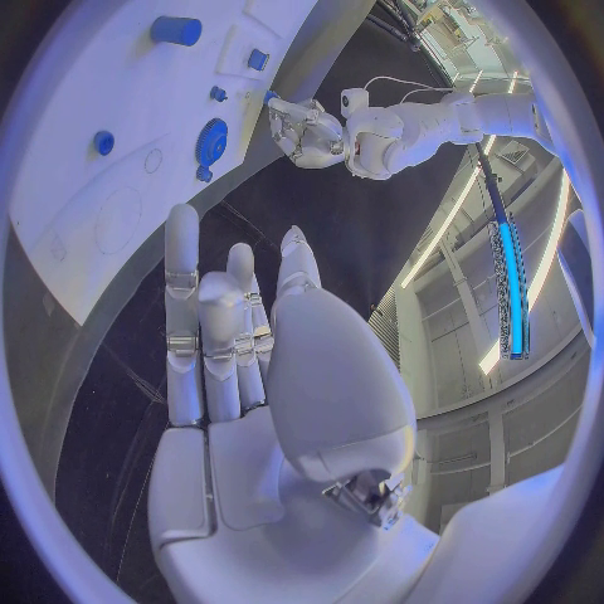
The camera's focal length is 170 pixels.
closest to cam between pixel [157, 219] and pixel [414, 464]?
pixel [157, 219]
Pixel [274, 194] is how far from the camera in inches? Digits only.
36.3
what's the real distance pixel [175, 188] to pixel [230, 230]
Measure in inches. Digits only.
27.5
